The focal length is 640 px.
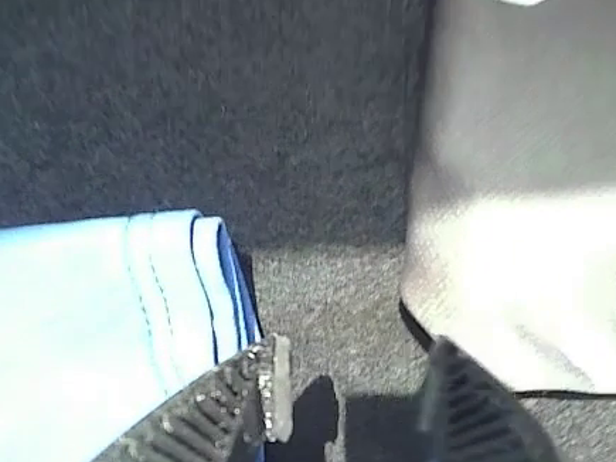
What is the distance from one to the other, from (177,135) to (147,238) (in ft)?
0.10

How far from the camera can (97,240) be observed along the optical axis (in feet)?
0.56

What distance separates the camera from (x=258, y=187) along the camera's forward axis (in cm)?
18.0

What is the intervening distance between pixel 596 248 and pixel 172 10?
0.13 meters

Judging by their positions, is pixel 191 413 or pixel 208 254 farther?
pixel 208 254

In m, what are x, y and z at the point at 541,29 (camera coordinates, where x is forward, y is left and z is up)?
(0.149, -0.054, 0.047)

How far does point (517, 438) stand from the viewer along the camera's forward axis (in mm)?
100

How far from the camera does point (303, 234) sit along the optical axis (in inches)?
7.12

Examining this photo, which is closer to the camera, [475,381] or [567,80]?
[475,381]

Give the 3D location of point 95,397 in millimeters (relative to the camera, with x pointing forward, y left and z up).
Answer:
(180, 60, -47)

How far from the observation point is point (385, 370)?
183mm

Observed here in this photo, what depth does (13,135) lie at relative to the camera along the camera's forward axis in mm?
181

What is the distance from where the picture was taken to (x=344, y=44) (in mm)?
177

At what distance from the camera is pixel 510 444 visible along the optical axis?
9.9 cm

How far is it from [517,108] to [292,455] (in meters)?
0.12

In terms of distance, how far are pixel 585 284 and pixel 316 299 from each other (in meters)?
0.07

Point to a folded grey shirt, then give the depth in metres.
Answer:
[567,180], 0.148 metres
